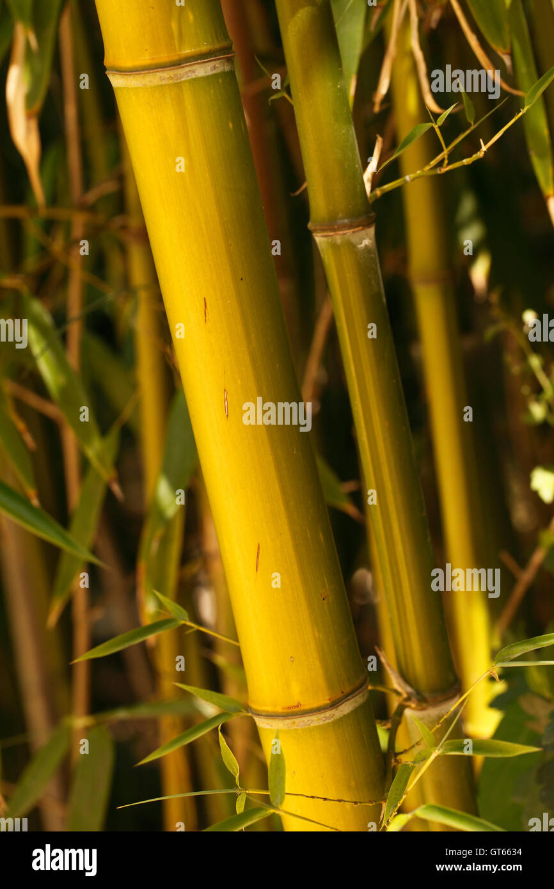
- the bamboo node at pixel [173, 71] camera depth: 15.1 inches
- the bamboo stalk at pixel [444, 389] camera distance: 21.1 inches
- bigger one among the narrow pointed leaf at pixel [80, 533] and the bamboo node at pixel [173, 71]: The narrow pointed leaf
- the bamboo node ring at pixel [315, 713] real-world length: 1.6 inches
